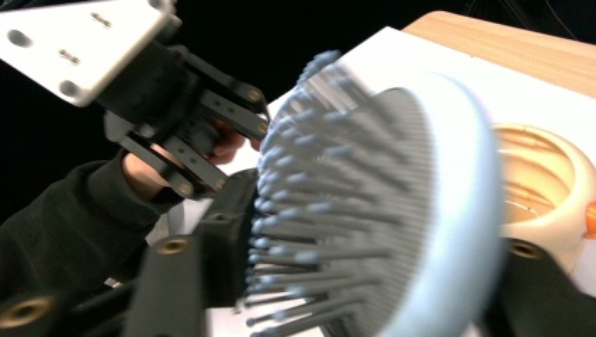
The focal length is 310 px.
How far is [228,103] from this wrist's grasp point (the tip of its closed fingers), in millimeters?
107

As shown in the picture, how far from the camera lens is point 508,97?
34.6 centimetres

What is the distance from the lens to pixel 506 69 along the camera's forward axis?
14.77 inches

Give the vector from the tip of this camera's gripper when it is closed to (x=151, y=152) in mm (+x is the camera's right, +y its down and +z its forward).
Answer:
(-99, -16, 75)

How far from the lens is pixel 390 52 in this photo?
1.675ft

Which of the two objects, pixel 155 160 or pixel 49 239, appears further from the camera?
pixel 49 239

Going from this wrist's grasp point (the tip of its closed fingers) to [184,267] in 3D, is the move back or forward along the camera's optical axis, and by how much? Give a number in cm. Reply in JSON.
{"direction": "back", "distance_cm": 4.8}

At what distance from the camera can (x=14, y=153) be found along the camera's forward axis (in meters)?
0.770

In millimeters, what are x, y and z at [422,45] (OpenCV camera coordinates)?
(199, -196, 484)

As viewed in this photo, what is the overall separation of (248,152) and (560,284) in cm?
46.1

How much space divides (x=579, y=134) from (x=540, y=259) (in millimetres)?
305

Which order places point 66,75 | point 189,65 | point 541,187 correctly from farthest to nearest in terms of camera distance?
point 541,187 → point 189,65 → point 66,75

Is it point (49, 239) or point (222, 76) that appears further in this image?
point (49, 239)

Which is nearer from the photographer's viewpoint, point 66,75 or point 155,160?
point 66,75

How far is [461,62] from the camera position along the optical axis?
0.418 m

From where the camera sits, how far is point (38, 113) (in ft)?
2.473

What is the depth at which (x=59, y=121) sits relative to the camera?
2.574ft

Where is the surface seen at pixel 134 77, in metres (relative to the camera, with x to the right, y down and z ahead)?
(-0.091, -0.051, 0.170)

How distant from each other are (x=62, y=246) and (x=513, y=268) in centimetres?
36.3

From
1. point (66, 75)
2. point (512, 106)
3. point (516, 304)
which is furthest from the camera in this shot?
point (512, 106)

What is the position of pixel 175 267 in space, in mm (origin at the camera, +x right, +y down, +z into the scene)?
(-26, 21, 65)

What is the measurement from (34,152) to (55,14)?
0.859 metres

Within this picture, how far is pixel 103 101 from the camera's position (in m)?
0.163

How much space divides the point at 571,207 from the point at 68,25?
0.271 meters

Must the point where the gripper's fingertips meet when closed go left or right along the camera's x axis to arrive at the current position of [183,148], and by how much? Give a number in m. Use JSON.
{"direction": "left", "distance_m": 0.078}

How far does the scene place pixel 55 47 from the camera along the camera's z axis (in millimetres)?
143
